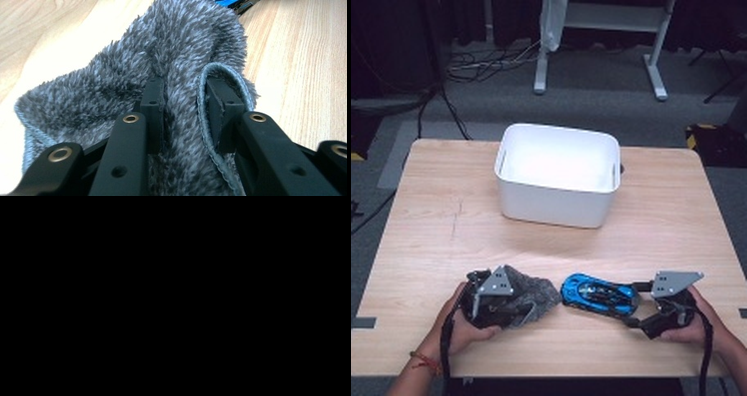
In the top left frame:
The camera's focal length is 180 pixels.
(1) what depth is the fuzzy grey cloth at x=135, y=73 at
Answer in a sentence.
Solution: Its depth is about 0.111 m.
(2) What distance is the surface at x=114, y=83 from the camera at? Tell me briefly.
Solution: Around 0.111 m.
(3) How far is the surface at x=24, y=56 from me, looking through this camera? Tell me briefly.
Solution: 0.138 m from the camera.
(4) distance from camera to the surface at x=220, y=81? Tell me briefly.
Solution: Looks like 0.099 m.
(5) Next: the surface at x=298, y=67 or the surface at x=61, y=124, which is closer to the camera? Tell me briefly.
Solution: The surface at x=61, y=124.
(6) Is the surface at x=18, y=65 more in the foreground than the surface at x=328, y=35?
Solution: yes
